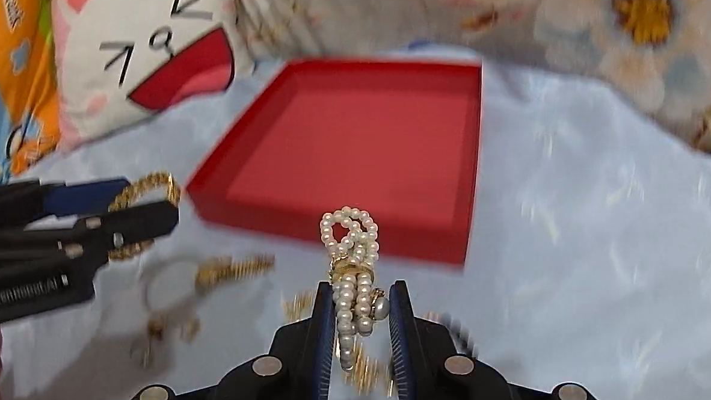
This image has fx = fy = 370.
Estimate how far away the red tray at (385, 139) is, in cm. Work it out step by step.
Real span ≈ 25.2 cm
Edges: (226, 133), (476, 165)
Span in the image = √((476 − 226)² + (165 − 133)²) = 252 px
Depth = focal length × real span / span in the image = 370 × 25.2 / 252 = 37.0 cm
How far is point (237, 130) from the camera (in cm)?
37.0
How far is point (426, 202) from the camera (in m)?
0.32
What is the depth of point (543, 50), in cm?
37.0
